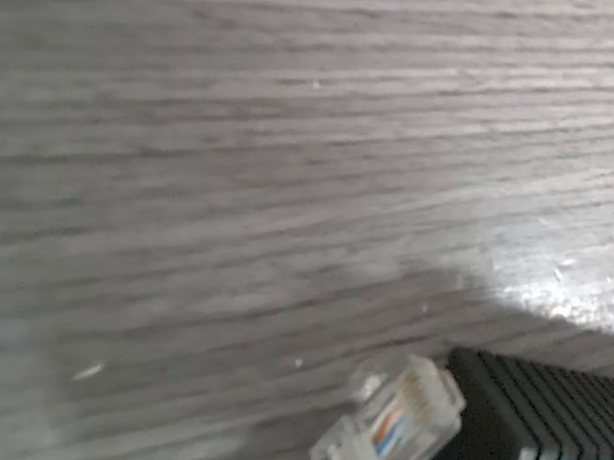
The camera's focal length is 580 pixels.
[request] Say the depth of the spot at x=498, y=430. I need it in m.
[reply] 0.087
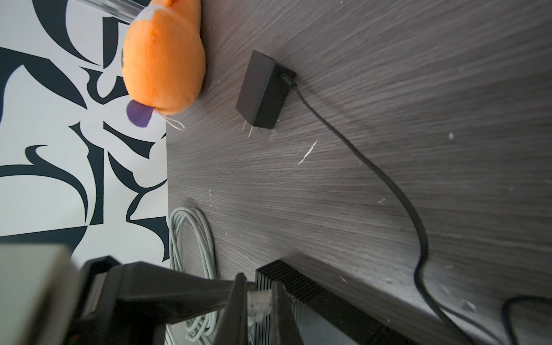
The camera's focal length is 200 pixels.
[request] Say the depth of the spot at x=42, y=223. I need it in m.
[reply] 0.388
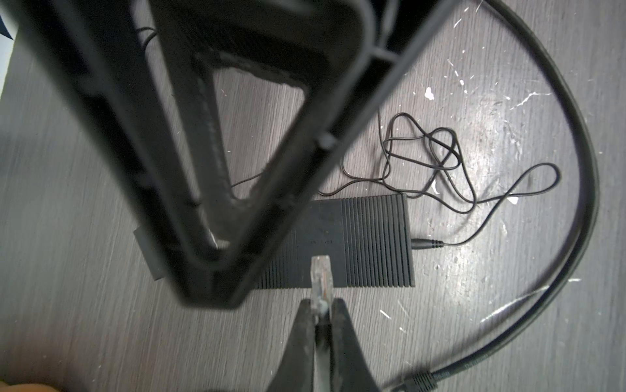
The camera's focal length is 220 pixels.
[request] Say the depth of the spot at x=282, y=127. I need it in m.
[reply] 0.217
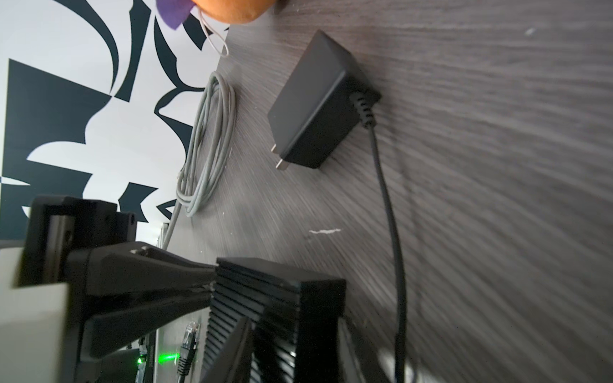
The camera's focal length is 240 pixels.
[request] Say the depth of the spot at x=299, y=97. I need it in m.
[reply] 0.114
